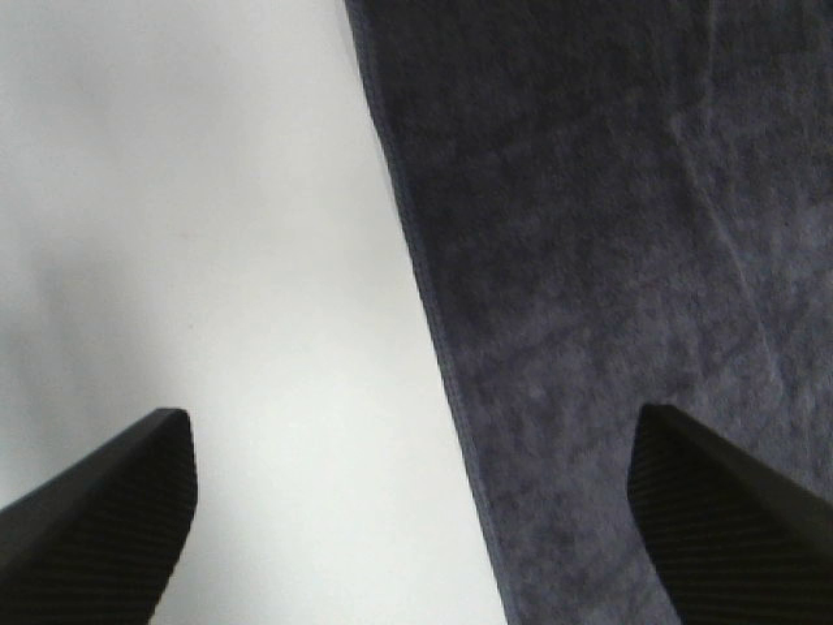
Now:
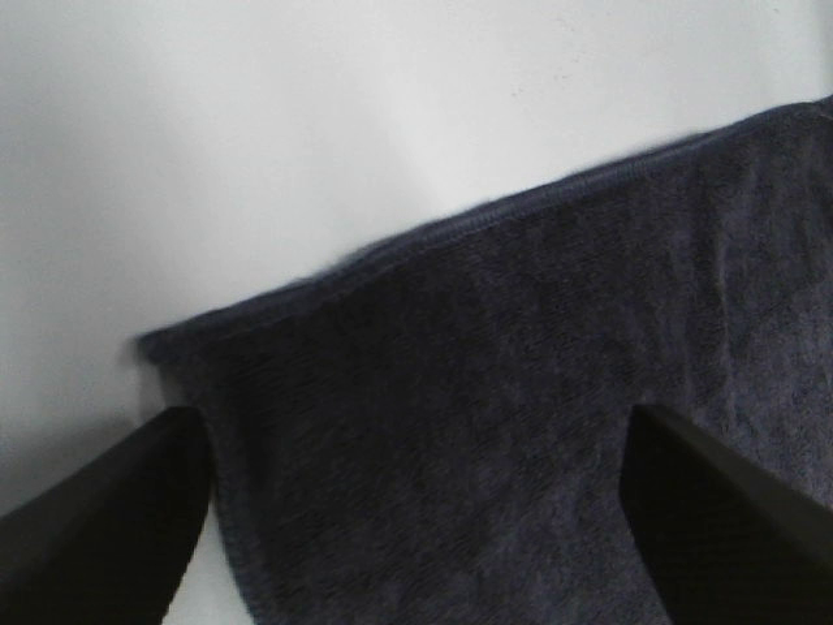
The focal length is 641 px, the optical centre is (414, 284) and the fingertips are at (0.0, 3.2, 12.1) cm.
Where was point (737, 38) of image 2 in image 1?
out of view
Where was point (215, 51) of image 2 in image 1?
out of view
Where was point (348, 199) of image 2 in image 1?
out of view
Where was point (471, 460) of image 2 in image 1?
[505, 90]
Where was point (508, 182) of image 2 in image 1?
out of view
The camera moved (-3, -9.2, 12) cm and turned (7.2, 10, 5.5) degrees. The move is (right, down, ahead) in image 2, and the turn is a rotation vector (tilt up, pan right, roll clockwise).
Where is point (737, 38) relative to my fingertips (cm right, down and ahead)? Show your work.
Same point in image 1: out of view, so can't triangulate
Depth by eye ≈ 24.7 cm
Right of the camera ≈ 12.3 cm
Down from the camera ≈ -9.4 cm
From the fingertips = (right, down, depth) - fingertips = (12.3, -9.4, 24.7) - (0.0, 3.2, 12.1) = (12.3, -12.6, 12.6) cm
Between the fingers? no
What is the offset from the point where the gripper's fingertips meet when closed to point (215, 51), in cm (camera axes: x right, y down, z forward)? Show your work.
Same point in image 1: out of view, so can't triangulate
Depth by eye ≈ 13.7 cm
Right of the camera = (x - centre x) × depth / focal length = (215 - 414) × 13.7 / 641 = -4.3 cm
Down from the camera = (y - centre y) × depth / focal length = (51 - 284) × 13.7 / 641 = -5.0 cm
From the fingertips = (right, down, depth) - fingertips = (-4.3, -5.0, 13.7) - (0.0, 3.2, 12.1) = (-4.3, -8.2, 1.6) cm
Between the fingers? no
